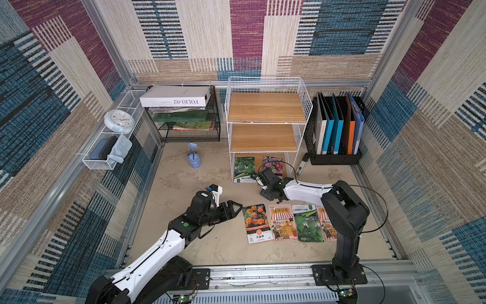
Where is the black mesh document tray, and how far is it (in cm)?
(167, 135), 114.3 cm
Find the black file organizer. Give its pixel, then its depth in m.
(333, 126), 0.903 m
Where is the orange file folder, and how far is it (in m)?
(351, 140), 0.988 m
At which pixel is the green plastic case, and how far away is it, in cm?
(199, 116), 101.6 cm
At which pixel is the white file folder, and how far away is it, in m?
(321, 122), 0.884 m
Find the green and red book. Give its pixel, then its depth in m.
(208, 126), 1.022 m
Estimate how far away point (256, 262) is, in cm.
79.1
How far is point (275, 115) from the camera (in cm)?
73.5
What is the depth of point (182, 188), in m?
1.015
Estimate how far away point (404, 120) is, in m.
0.797
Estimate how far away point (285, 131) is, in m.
0.920
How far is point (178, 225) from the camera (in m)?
0.582
